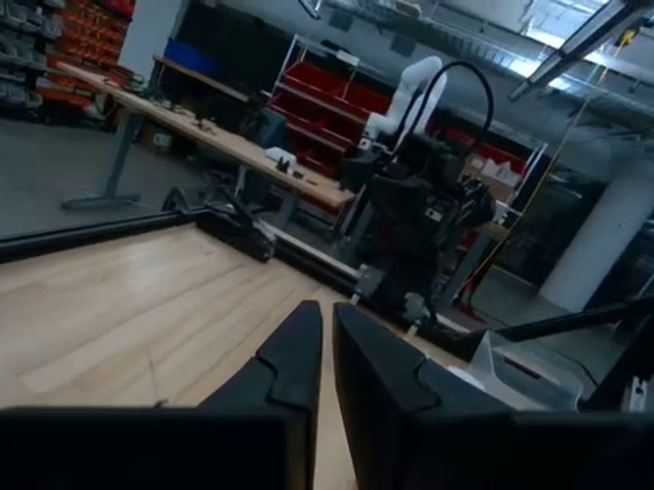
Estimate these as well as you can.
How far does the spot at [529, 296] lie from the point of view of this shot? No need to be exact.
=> approx. 5.0 meters
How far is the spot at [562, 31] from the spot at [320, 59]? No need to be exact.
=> approx. 2.2 meters
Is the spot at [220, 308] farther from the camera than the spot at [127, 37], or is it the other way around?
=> the spot at [127, 37]
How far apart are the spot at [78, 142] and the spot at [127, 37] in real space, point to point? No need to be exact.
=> approx. 1.3 meters
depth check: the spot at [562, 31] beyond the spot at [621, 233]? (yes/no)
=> no
